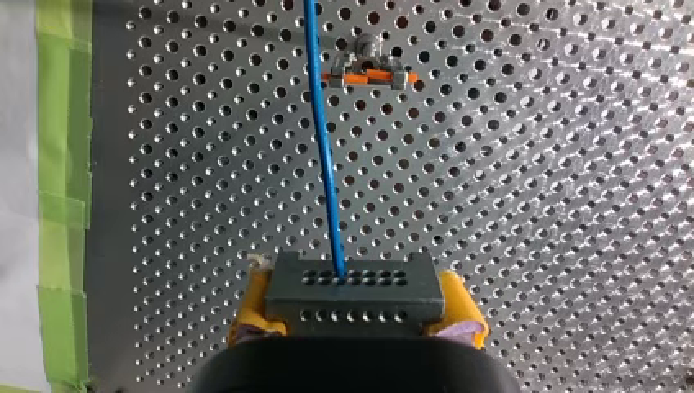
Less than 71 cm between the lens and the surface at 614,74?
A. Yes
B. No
A
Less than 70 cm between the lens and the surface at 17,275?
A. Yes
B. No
A
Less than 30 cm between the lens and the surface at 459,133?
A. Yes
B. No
B
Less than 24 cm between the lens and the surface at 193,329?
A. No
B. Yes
A
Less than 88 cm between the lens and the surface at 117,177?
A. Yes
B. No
A
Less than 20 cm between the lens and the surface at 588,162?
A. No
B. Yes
A
